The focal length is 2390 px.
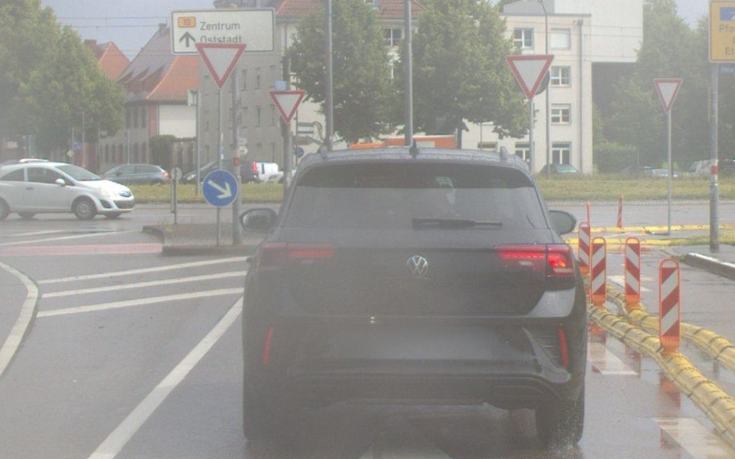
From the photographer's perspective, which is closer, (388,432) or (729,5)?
(388,432)

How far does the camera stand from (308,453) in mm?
11693

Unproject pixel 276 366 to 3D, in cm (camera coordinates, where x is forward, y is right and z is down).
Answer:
(1177, -45, 67)

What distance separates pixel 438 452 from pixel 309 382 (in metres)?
0.75

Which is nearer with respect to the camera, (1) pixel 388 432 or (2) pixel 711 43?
(1) pixel 388 432

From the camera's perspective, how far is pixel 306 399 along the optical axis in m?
11.6

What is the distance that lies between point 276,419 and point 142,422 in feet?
6.72

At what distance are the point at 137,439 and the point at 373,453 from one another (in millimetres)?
1494

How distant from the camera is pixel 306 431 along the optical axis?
1162 centimetres

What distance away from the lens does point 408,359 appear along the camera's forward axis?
1161cm

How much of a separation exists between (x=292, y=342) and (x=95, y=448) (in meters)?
1.08

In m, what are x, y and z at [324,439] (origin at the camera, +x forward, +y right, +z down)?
(11.63, -0.21, 1.02)

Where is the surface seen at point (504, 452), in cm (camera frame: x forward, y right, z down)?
(1179, 67, 109)

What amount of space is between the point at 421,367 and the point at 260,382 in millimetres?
788

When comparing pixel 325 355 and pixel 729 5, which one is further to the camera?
pixel 729 5

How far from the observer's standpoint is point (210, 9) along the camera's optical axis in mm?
42036

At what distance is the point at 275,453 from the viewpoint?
11.7 meters

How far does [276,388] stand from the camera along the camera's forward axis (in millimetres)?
11511

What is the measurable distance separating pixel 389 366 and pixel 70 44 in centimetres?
3084

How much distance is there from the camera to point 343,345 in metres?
11.3

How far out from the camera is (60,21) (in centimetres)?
4178
